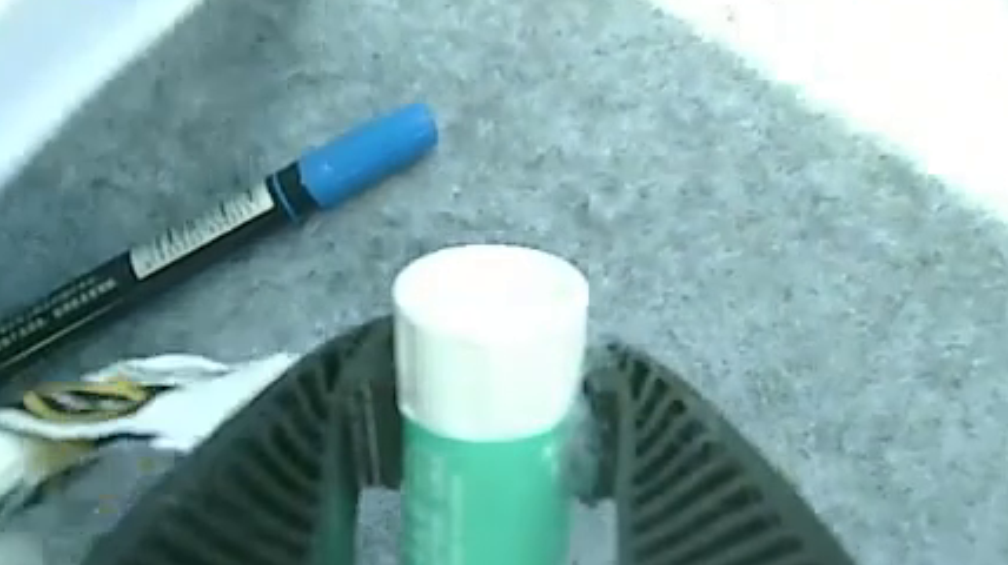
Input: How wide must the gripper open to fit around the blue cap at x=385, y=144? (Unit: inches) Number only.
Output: 0.4
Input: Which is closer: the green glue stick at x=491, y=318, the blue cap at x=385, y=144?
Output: green glue stick
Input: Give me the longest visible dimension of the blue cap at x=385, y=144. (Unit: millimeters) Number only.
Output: 27
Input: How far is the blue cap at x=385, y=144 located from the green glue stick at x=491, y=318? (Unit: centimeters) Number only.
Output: 9.5
